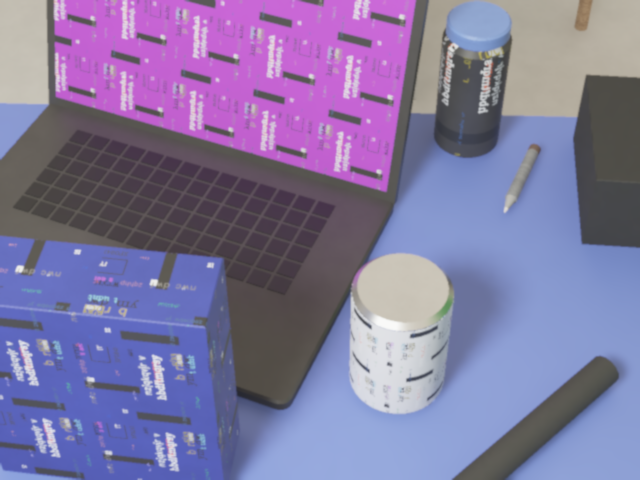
Please compare the can and the jar and say which is nearer to the camera.
can
Set the gripper width for the can: how wide is it (centimetres)? Round it. Number only.
7
Estimate the actual length of the can. Give it in centimetres. Round it. Number only.
13
Tell me the distance between the laptop located at column 227, row 152 and the marker located at column 521, row 175. Give it in centimetres. Round it. Number only.
27
